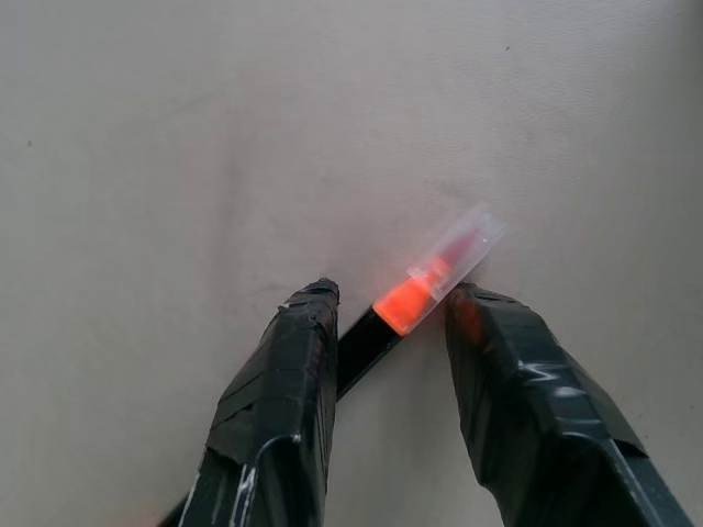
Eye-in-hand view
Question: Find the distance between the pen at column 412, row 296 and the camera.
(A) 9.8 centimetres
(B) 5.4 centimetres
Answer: (A)

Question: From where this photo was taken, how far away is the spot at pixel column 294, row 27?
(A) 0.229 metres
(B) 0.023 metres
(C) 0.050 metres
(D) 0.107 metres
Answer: (D)

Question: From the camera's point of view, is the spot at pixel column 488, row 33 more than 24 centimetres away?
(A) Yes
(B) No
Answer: (B)

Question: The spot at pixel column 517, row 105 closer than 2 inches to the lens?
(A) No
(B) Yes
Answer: (A)

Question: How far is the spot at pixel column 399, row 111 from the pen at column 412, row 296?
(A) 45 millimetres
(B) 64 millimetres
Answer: (A)

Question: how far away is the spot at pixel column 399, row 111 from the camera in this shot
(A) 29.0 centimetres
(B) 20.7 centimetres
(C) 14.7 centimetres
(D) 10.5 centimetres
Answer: (D)

